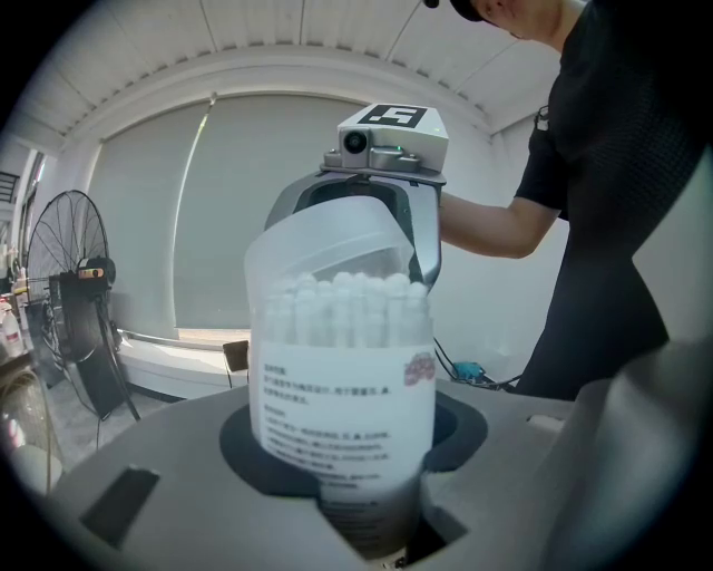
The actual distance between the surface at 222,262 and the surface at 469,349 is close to 2.16 m.
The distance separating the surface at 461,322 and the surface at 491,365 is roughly 0.78 m.
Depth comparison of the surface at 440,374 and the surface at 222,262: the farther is the surface at 440,374.
